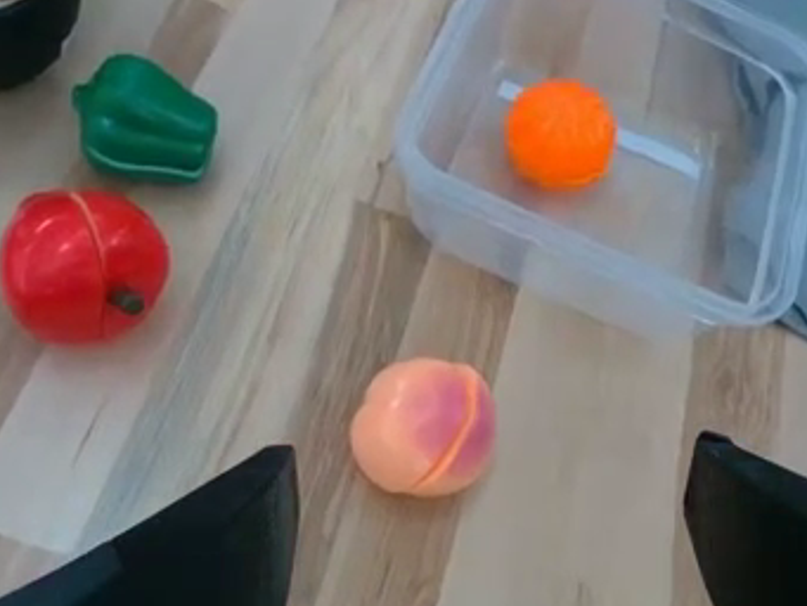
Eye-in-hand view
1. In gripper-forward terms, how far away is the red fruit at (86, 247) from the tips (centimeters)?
16.3 centimeters.
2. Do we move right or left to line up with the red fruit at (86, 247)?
Left.
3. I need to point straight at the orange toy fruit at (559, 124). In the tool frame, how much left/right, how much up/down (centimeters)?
Right: 5.4 centimeters, then up: 3.0 centimeters.
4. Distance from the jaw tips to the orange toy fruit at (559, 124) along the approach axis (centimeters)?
26.5 centimeters.
